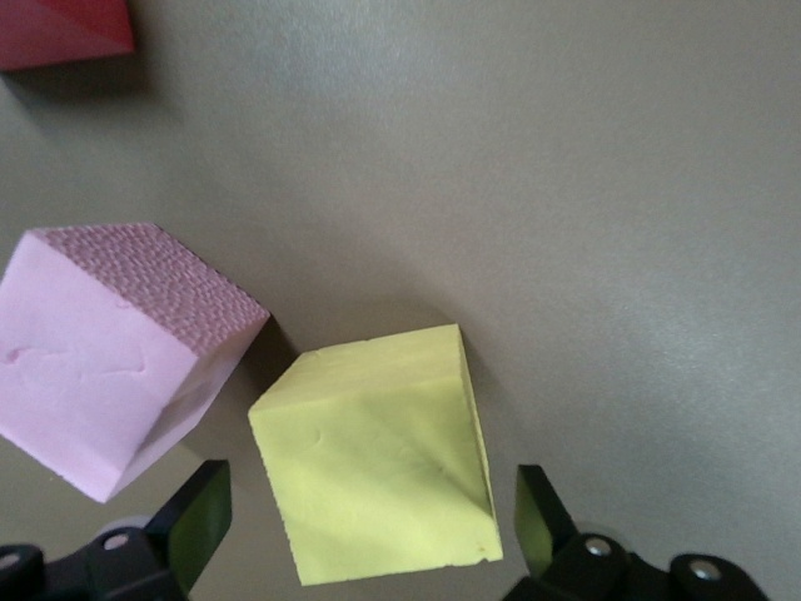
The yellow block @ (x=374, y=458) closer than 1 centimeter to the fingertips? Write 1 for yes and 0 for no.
0
